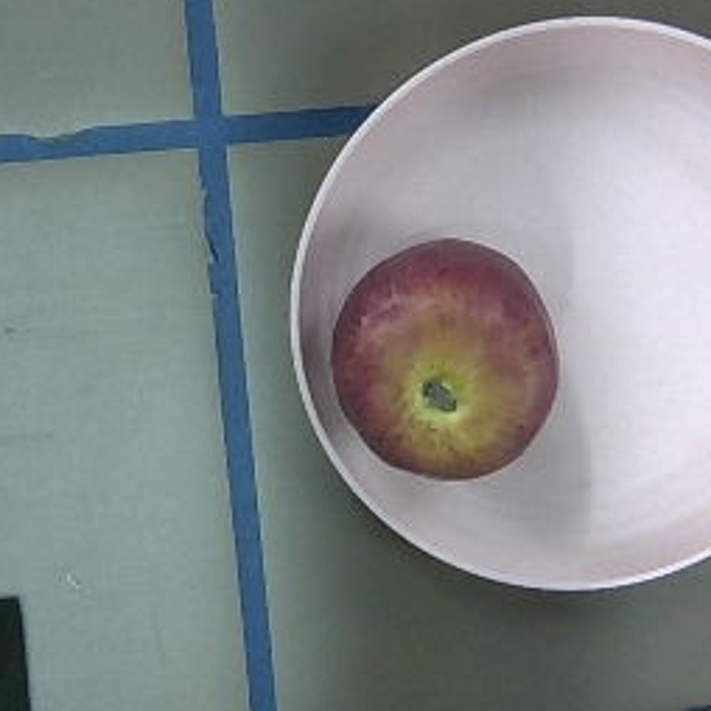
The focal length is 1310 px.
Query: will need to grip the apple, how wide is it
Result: roughly 6.8 cm
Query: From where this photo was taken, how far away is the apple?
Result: roughly 39.4 cm
